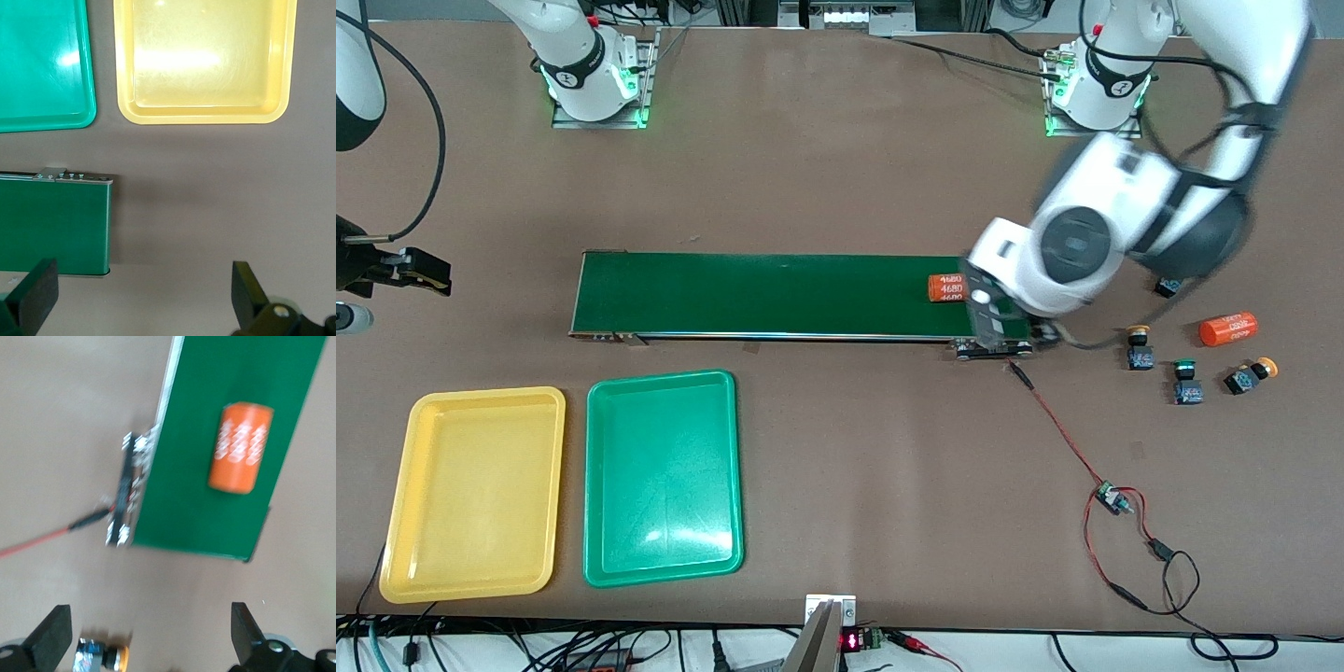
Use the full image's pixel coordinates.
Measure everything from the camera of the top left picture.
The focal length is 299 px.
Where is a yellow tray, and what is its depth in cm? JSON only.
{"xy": [204, 115], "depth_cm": 46.9}
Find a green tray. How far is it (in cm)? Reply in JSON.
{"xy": [4, 124], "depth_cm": 46.1}
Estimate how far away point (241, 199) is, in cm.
52.2
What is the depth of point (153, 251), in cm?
53.8
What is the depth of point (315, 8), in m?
0.457
